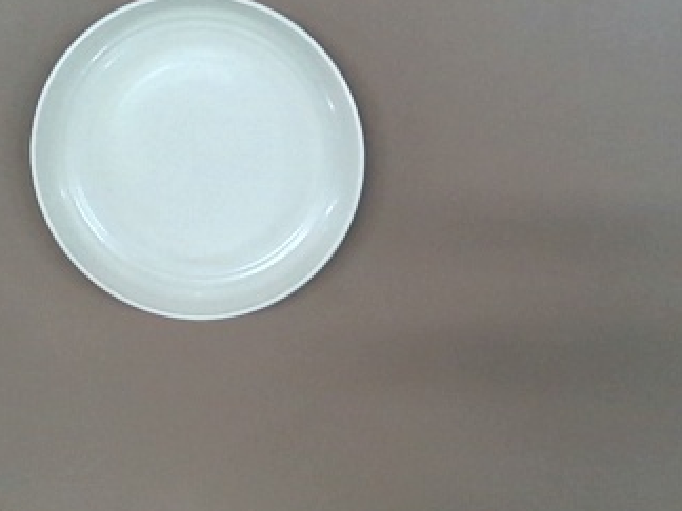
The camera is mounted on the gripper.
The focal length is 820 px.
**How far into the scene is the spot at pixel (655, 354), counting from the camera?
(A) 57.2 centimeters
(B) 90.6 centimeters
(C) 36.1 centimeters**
A

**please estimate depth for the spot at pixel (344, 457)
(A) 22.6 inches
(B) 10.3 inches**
A

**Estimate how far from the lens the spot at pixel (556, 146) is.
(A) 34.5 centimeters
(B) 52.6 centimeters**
B

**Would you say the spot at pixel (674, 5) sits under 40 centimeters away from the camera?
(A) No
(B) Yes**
A

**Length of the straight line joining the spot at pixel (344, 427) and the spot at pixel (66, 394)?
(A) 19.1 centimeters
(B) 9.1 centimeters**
A

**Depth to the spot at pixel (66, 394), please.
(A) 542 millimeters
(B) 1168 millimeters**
A

